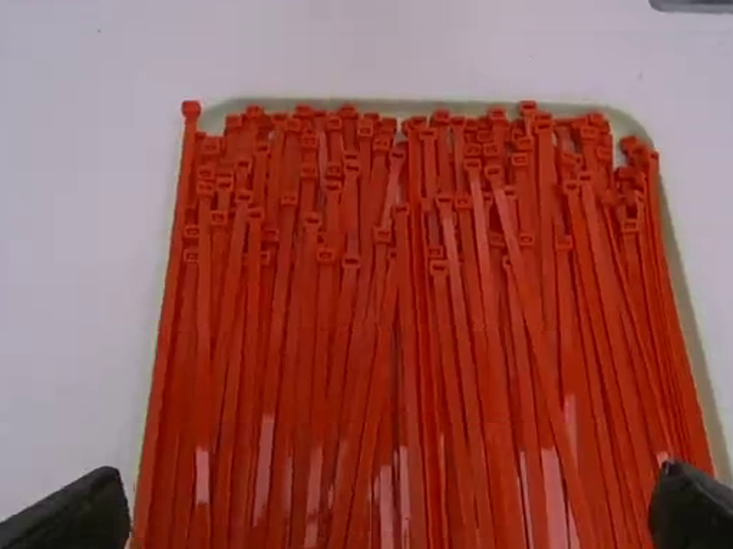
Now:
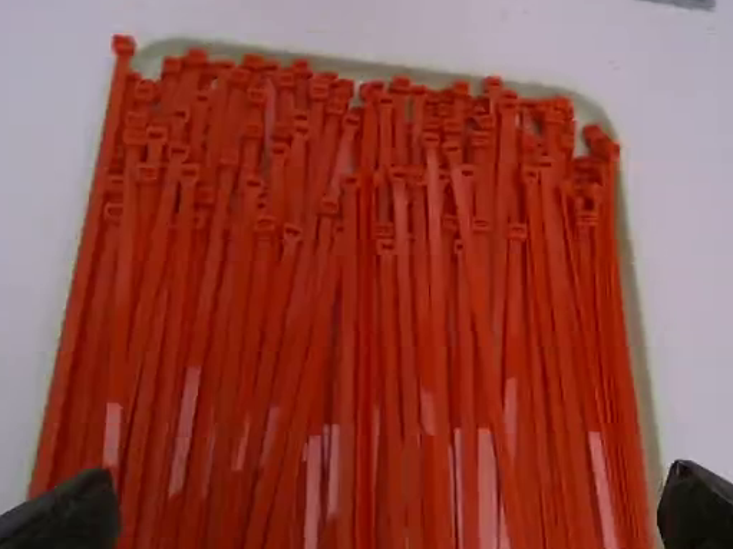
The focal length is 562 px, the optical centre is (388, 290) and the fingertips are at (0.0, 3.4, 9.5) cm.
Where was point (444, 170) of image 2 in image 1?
[488, 192]
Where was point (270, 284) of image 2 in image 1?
[334, 311]
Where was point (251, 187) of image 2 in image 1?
[311, 223]
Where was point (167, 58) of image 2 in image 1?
[228, 115]
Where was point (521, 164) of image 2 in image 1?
[561, 179]
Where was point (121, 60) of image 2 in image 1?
[189, 122]
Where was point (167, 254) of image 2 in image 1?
[240, 290]
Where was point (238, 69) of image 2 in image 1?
[292, 119]
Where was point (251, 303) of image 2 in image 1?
[318, 330]
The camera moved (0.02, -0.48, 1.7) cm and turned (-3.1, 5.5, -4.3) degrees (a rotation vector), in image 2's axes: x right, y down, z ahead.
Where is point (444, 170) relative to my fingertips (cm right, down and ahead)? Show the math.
Match in image 1: (488, 192)
Lens distortion: small
Without the rotation = (488, 192) rotated by (3.1, -5.5, 4.3) degrees = (442, 168)
Parallax in x = 442 - 444 = -2 px, too small to triangulate
Depth by eye ≈ 27.9 cm
Right of the camera = (x - centre x) * depth / focal length = (444 - 388) * 27.9 / 562 = 2.8 cm
Down from the camera = (y - centre y) * depth / focal length = (170 - 290) * 27.9 / 562 = -6.0 cm
Offset = (right, down, depth) - fingertips = (2.8, -6.0, 27.9) - (0.0, 3.4, 9.5) = (2.8, -9.4, 18.4) cm
Between the fingers? no
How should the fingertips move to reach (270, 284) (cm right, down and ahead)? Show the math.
Match in image 1: (334, 311)
Lens distortion: small
Without the rotation = (334, 311) rotated by (3.1, -5.5, 4.3) degrees = (279, 274)
Parallax in y = 274 - 284 = -10 px
Pixels from centre = 274 - 290 = -16 px
Depth = (focal length * move down - pixels from centre * move ahead) / parallax = (562 * (-0.48) - (-16) * 1.7) / (-10) = (-269.76 - (-27.2)) / (-10) = -242.56 / (-10) = 24.3 cm
Right of the camera = (x - centre x) * depth / focal length = (270 - 388) * 24.3 / 562 = -5.1 cm
Down from the camera = (y - centre y) * depth / focal length = (284 - 290) * 24.3 / 562 = -0.3 cm
Offset = (right, down, depth) - fingertips = (-5.1, -0.3, 24.3) - (0.0, 3.4, 9.5) = (-5.1, -3.7, 14.8) cm
Between the fingers? no
